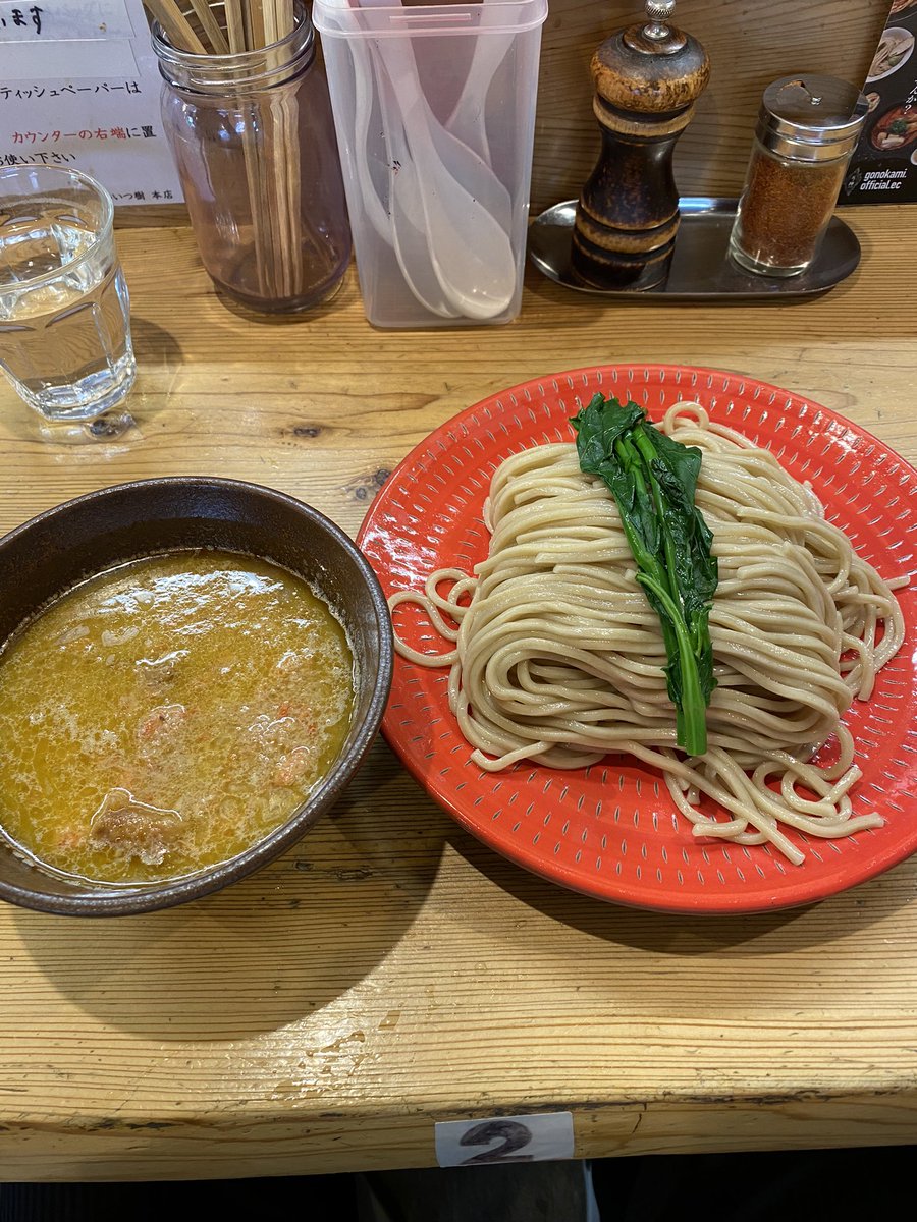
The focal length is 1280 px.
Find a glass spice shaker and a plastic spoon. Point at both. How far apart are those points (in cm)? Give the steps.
Glass spice shaker: at (795, 171), depth ≈ 66.0 cm
Plastic spoon: at (451, 200), depth ≈ 63.6 cm
Gap across the image ≈ 17.8 cm
Depth gap = 66.0 − 63.6 = 2.4 cm
Straight-line distance = √(gap across the image² + depth gap²) = √(17.8² + 2.4²) = 18.0 cm
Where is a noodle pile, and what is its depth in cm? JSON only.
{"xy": [610, 646], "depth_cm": 53.1}
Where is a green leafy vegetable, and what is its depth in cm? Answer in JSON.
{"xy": [660, 544], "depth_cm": 53.6}
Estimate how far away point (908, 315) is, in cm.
70.5
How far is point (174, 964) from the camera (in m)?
0.504
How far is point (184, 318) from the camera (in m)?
0.716
